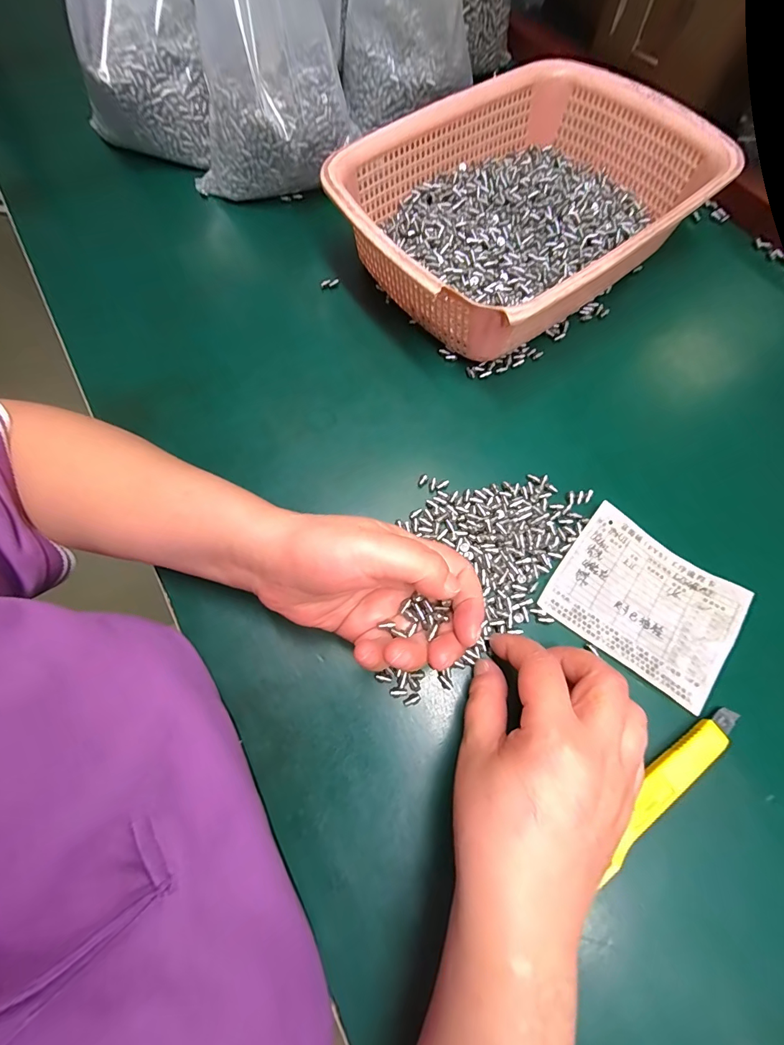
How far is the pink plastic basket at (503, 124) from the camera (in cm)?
34.4
